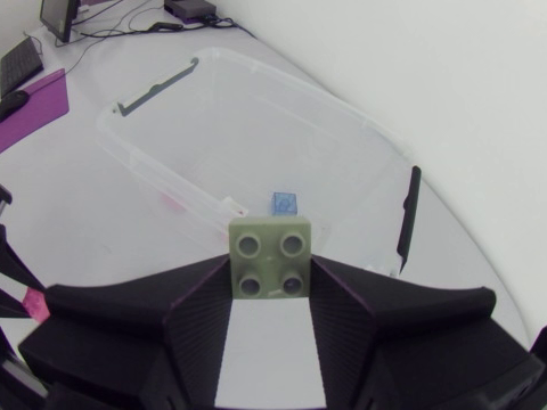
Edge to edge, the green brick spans 3.0 centimeters.
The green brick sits 9.6 centimeters from the camera.
